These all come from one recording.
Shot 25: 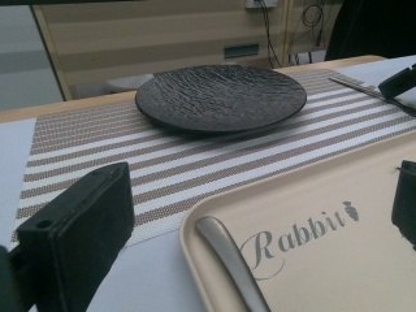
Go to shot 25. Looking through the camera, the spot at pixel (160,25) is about 1335 mm away.
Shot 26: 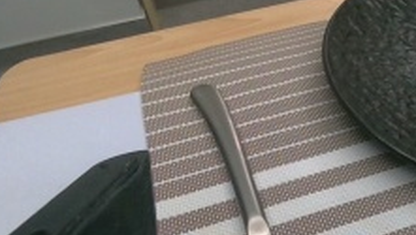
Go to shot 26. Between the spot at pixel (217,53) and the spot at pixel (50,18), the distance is 1145 mm.
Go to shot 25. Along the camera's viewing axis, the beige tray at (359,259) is 168 mm out.
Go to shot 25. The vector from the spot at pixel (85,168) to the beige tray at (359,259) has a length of 233 mm.
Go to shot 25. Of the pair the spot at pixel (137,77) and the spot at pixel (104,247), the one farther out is the spot at pixel (137,77).
